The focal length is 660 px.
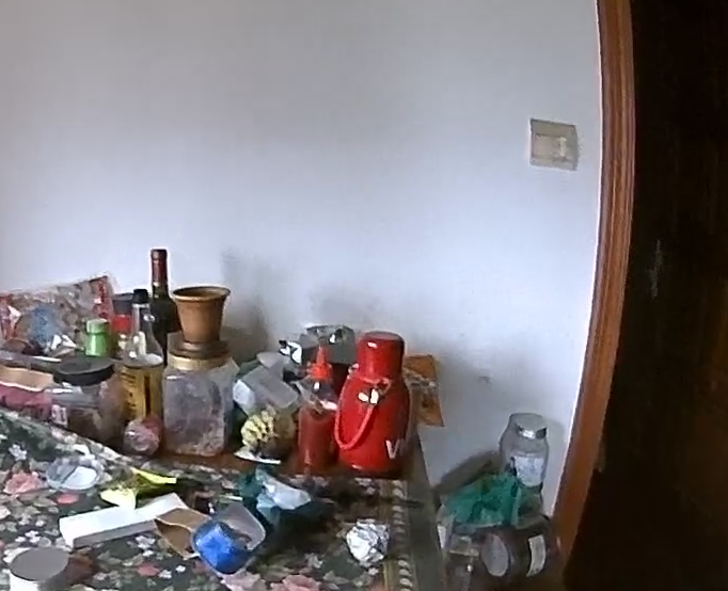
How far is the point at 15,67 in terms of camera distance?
3.583 ft

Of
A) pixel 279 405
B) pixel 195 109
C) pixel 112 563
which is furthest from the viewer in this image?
pixel 195 109

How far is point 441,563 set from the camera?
71.2cm

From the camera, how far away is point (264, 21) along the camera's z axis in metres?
1.102

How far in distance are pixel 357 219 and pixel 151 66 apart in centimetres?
45.8

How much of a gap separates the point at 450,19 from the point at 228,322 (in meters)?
0.705

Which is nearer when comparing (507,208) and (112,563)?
(112,563)

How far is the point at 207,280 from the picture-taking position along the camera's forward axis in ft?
3.927

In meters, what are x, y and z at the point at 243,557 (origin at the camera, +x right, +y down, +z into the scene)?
(-0.121, 0.274, 0.644)

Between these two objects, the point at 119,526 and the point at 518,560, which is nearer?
the point at 119,526

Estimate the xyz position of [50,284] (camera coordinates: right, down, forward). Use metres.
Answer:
(-0.599, -0.039, 1.179)

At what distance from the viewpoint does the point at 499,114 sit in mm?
1145

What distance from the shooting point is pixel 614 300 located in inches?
47.43

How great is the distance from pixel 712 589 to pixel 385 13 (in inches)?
69.91

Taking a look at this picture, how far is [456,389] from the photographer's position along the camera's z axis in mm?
1257

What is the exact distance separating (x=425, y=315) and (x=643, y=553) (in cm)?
133.6

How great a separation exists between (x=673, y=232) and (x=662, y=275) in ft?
0.510

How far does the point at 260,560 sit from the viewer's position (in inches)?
26.93

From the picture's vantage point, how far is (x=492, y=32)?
1111 mm

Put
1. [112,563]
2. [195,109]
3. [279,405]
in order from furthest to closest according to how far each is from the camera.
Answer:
1. [195,109]
2. [279,405]
3. [112,563]

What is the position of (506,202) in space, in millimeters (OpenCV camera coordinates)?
(264, -176, 1180)

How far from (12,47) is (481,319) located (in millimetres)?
1020

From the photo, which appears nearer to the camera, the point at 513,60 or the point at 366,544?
the point at 366,544
